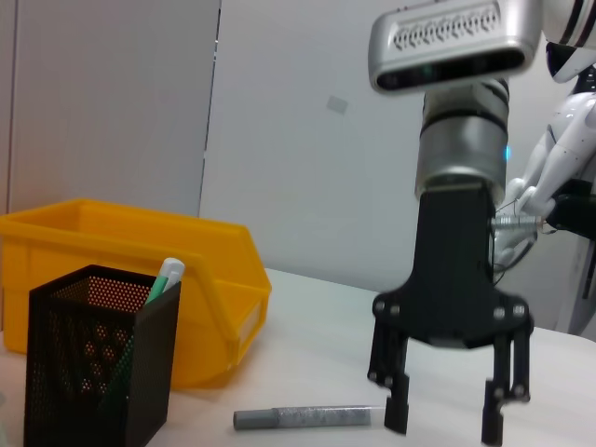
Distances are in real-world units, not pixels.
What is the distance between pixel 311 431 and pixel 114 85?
0.436 meters

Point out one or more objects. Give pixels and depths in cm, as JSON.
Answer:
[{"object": "art knife", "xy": [307, 415], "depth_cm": 45.2}]

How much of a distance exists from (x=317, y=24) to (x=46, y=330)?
62.9 cm

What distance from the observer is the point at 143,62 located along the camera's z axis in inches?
27.37

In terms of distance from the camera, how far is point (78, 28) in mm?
574

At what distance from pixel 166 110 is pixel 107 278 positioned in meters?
0.395

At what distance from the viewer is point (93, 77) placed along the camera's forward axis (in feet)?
2.004

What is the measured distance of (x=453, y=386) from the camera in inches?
22.25

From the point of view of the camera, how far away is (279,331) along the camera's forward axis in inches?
25.22

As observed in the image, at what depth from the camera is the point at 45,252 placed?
47.4cm

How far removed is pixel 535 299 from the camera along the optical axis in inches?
94.56

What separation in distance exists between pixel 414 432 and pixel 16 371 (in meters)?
0.337

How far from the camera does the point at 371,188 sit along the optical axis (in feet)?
2.826

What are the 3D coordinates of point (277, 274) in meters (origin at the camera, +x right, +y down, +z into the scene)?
(-0.020, 0.074, 0.864)

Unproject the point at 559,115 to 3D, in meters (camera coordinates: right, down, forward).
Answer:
(0.913, -0.379, 1.954)

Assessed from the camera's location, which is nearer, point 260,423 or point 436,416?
point 260,423

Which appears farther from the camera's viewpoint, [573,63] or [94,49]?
[573,63]

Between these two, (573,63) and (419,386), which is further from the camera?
(573,63)
